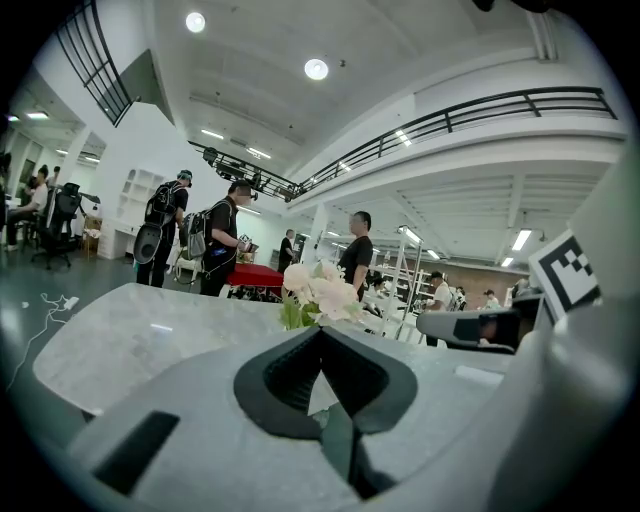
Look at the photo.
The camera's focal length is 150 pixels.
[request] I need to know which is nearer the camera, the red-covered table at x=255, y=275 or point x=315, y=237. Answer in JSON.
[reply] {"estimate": "red-covered table at x=255, y=275"}
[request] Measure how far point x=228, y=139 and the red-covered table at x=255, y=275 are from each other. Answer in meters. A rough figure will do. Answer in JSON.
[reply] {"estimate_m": 7.9}
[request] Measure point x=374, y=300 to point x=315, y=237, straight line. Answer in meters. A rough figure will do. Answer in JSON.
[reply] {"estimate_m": 1.9}
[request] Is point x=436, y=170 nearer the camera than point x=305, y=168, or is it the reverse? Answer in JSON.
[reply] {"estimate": "point x=436, y=170"}
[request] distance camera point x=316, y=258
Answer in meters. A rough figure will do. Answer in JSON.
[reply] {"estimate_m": 3.2}
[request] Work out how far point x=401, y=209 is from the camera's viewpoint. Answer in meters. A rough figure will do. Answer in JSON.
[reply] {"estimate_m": 2.7}
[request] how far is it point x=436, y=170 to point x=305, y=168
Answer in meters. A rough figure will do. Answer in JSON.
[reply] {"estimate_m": 5.7}
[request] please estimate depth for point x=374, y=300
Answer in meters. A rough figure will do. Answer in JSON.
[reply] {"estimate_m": 1.9}
